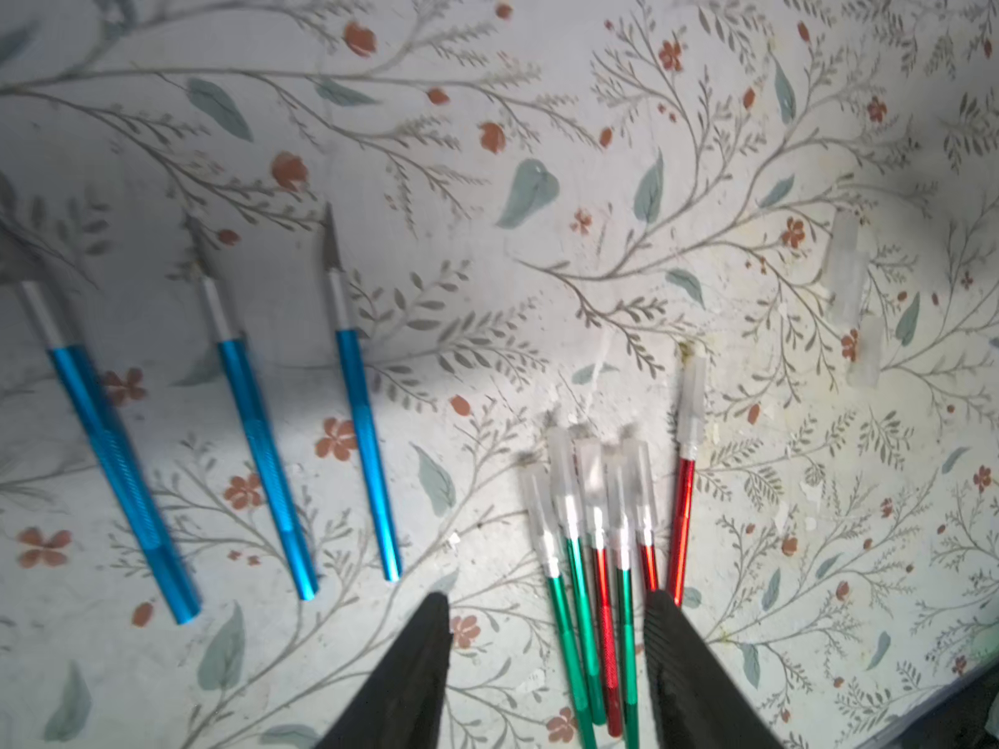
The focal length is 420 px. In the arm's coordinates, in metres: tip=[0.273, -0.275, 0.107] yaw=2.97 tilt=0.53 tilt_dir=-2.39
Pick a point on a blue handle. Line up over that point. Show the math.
Blue handle: at (75, 372)
Where the gripper would land: (471, 488)
Gap right in the picture ≈ -0.125 m
Gap up in the picture ≈ 0.048 m
Picture right, in the arm's axes = (cos(yaw), sin(yaw)) = (cos(2.97), sin(2.97)) = (-0.985, 0.171)
Picture up, in the arm's axes = (-sin(yaw), cos(yaw)) = (-0.171, -0.985)
Move = gap right * picture right + gap up * picture up = -0.125 * (-0.985, 0.171) + 0.048 * (-0.171, -0.985) = (0.115, -0.069) m
New position = tip + move = (0.273, -0.275) + (0.115, -0.069) = (0.388, -0.344) m
Length of the move = sqrt(0.115^2 + (-0.069)^2) = 0.134 m
Lined up to begin with (within 0.02 m)? 0.134 >= 0.02, so no
